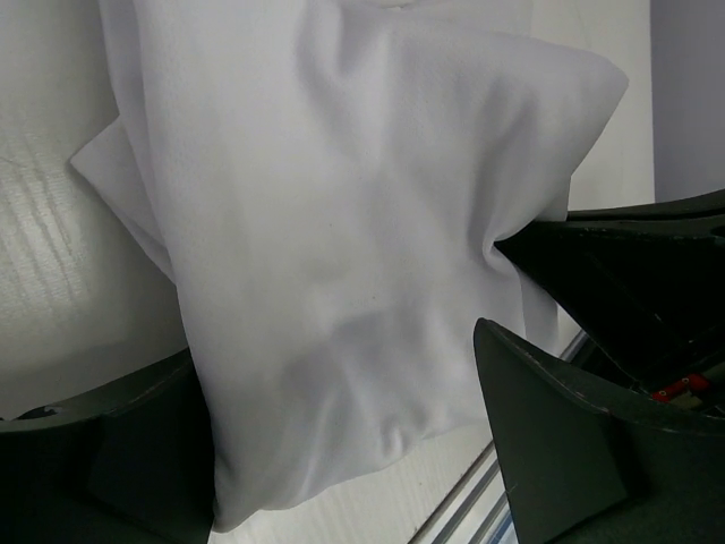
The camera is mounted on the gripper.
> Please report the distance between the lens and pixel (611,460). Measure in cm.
Measured from the camera, pixel (611,460) is 6.7 cm away.
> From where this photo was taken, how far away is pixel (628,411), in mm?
From the viewpoint of this photo, pixel (628,411) is 73 mm away.
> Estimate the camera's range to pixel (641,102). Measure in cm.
In this image, the depth of pixel (641,102) is roughly 49.0 cm.
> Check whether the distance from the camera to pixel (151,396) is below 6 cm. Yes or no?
No
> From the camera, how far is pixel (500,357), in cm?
In this image, the depth of pixel (500,357) is roughly 12.3 cm.
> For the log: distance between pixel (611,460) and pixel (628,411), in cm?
Between pixel (611,460) and pixel (628,411), the distance is 1.0 cm.
